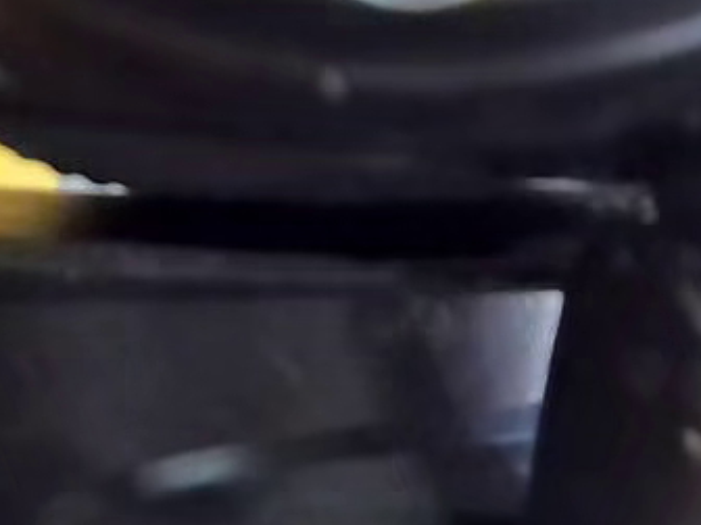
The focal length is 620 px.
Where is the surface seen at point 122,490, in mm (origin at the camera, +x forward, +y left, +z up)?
(76, 28, -28)

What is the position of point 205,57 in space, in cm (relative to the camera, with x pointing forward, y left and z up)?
(5.1, 1.1, 1.5)

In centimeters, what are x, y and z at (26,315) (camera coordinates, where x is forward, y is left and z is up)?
(7.3, 3.5, -0.6)

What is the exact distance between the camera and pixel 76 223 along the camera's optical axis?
0.075 m

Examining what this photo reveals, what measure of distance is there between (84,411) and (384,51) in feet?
0.176

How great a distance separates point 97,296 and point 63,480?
0.078 ft

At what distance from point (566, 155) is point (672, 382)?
21mm

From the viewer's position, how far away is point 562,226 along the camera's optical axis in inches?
2.67

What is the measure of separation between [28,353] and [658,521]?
0.068 meters

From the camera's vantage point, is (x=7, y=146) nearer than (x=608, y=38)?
No

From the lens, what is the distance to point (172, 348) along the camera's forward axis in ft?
0.239

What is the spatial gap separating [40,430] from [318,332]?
0.035 meters

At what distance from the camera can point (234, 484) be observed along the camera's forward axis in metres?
0.076

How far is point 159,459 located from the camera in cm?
7.5

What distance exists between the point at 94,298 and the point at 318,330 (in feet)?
0.080

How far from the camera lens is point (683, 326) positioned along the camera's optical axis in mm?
46

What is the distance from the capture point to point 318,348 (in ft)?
0.238

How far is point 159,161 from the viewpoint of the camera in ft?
0.204

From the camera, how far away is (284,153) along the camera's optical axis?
2.26 inches
